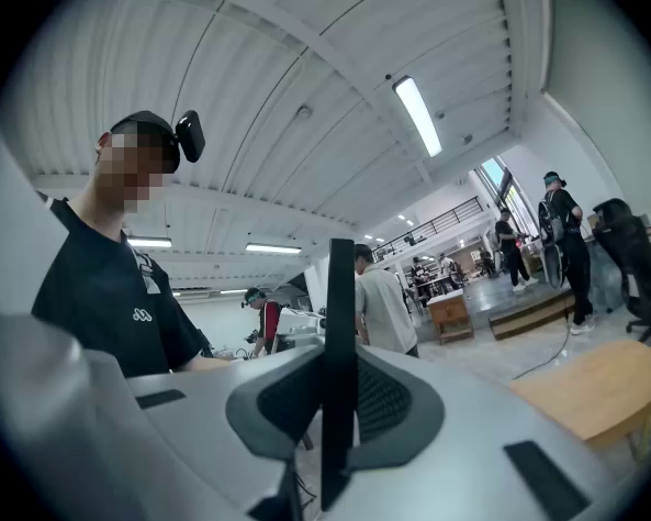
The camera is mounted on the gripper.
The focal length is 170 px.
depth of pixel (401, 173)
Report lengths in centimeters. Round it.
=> 234 centimeters
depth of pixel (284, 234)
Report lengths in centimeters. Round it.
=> 328 centimeters
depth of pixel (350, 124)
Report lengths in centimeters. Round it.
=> 146 centimeters
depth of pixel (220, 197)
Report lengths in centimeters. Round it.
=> 180 centimeters
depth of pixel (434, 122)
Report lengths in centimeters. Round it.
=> 148 centimeters
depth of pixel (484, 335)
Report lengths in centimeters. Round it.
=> 167 centimeters
